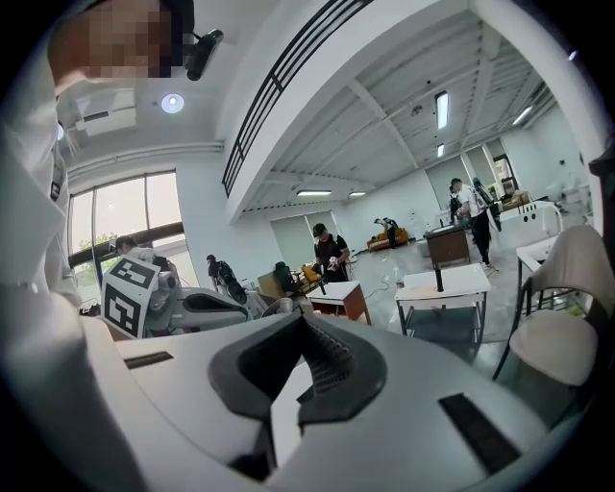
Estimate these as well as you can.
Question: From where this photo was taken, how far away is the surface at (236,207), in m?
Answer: Its depth is about 2.936 m.

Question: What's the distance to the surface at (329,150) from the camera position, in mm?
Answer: Depth: 2429 mm.

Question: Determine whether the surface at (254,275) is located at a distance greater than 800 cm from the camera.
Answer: Nope.

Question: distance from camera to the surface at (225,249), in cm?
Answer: I'd say 356.9 cm.

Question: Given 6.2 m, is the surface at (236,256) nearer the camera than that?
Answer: Yep.

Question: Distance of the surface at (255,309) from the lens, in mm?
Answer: The surface at (255,309) sits about 3026 mm away.

